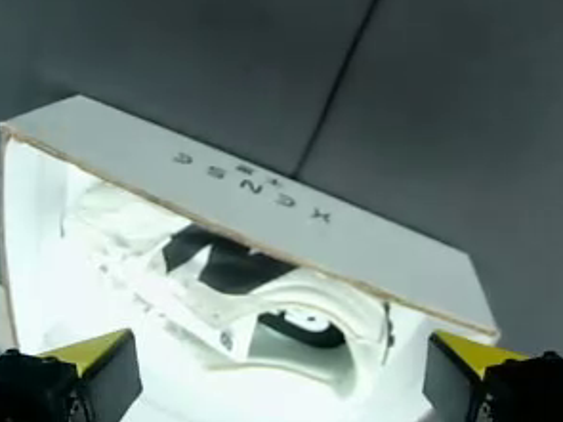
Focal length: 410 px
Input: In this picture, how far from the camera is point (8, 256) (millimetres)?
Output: 296
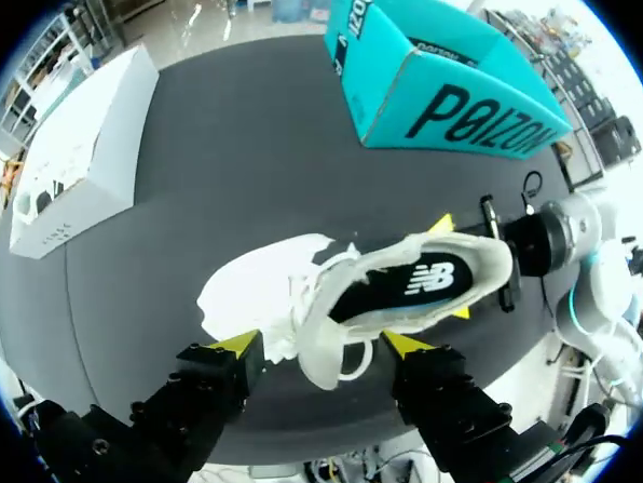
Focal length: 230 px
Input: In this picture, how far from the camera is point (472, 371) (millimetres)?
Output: 244
